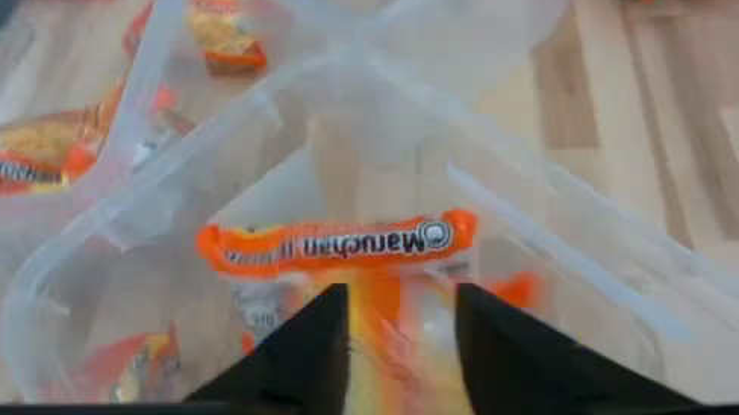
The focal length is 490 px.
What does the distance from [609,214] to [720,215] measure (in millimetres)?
72

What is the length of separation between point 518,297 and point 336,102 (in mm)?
168

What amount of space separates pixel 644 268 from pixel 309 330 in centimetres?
31.8

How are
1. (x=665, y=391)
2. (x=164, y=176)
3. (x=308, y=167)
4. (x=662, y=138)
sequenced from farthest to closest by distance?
(x=662, y=138) > (x=308, y=167) > (x=164, y=176) > (x=665, y=391)

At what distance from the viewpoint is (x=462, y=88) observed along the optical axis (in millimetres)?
416

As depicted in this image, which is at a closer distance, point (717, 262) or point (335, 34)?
point (335, 34)

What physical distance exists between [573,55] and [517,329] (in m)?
0.403

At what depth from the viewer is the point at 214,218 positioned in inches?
9.31

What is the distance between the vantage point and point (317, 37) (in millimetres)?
242

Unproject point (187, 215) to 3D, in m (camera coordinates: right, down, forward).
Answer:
(-0.084, 0.004, 0.223)

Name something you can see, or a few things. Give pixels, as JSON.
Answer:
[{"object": "orange packet", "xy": [352, 308]}]

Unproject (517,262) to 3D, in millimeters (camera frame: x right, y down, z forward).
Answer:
(101, 38, 338)

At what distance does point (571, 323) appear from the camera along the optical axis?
31.2 cm

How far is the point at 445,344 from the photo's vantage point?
0.834 feet

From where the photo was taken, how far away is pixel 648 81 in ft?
1.320

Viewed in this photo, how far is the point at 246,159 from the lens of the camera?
236mm

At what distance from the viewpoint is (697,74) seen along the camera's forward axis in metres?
0.401
